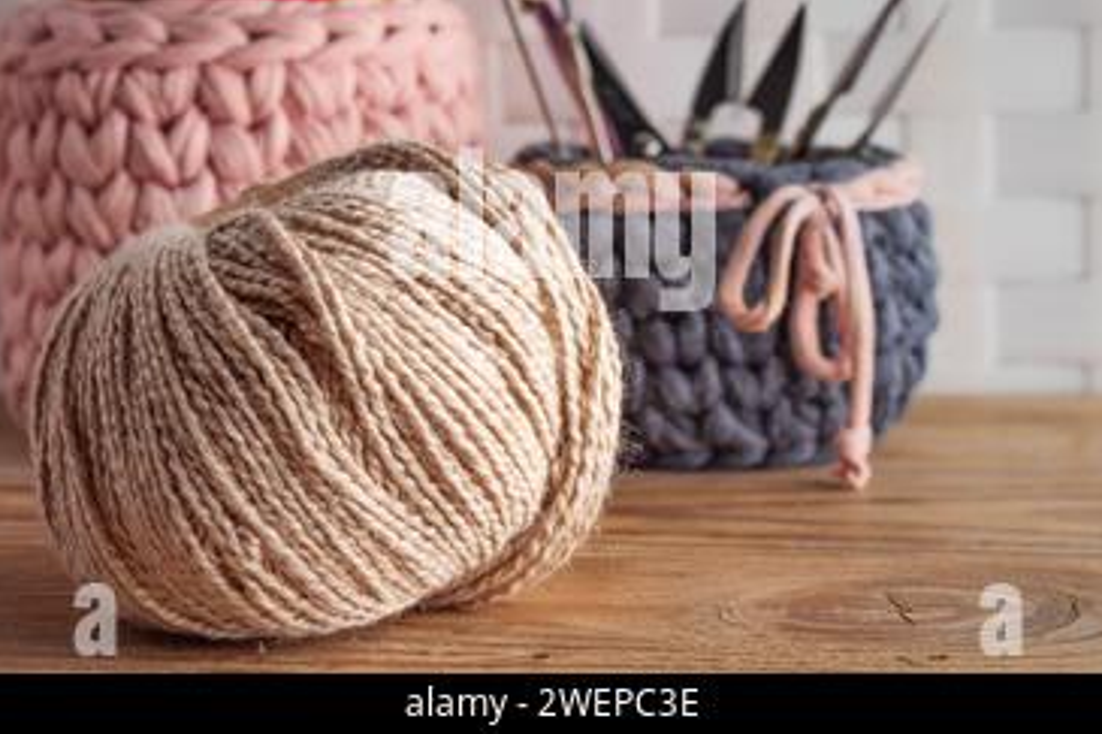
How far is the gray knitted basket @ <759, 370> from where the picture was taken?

35.3 inches

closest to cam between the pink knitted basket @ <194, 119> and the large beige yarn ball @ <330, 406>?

the large beige yarn ball

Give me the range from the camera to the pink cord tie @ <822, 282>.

34.9 inches

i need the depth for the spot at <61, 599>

31.3 inches

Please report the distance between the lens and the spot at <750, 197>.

35.1 inches

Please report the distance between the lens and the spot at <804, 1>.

40.0 inches

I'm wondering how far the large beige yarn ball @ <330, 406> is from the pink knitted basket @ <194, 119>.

7.2 inches

